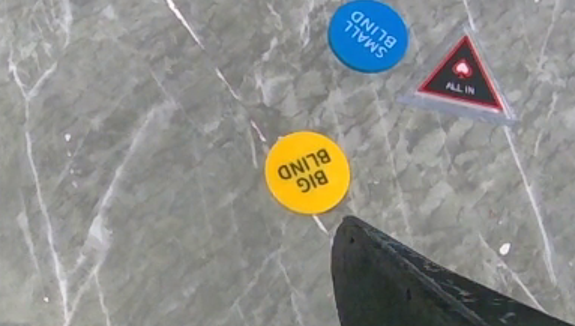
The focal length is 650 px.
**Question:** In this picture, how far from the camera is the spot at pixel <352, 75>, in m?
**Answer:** about 0.419 metres

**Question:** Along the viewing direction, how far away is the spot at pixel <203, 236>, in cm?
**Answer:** about 37.1 centimetres

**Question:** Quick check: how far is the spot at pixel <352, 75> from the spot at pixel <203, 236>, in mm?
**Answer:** about 139 millimetres

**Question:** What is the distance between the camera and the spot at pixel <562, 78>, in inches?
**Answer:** about 17.6 inches

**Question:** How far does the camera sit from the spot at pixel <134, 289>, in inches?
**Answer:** about 13.9 inches

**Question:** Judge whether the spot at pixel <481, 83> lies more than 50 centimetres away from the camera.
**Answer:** no

